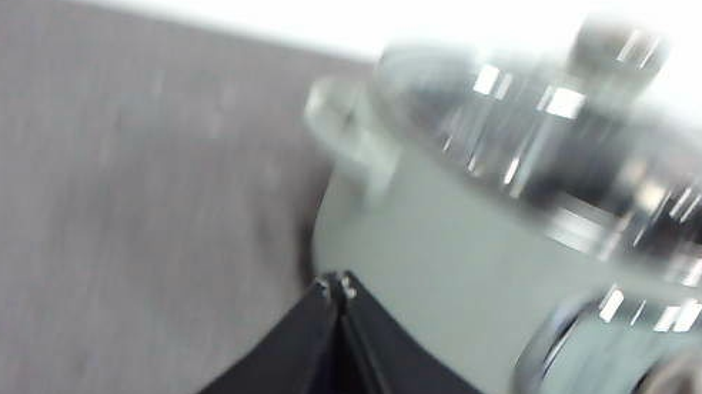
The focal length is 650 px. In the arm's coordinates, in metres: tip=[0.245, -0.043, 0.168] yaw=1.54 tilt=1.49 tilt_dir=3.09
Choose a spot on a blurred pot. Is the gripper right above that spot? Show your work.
Blurred pot: pixel (441, 233)
Spot straight below the gripper: below the picture
Offset right in the picture: about 0.067 m
Offset up in the picture: about 0.143 m
Picture right, in the arm's axes = (cos(yaw), sin(yaw)) = (cos(1.54), sin(1.54)) = (0.031, 1.000)
Picture up, in the arm's axes = (-sin(yaw), cos(yaw)) = (-1.000, 0.031)
Move = offset right * picture right + offset up * picture up = 0.067 * (0.031, 1.000) + 0.143 * (-1.000, 0.031) = (-0.141, 0.071) m
Target = tip + move = (0.245, -0.043) + (-0.141, 0.071) = (0.104, 0.028) m
Length of the move = sqrt((-0.141)^2 + 0.071^2) = 0.158 m
Lined up (within 0.02 m)? 0.158 >= 0.02, so no
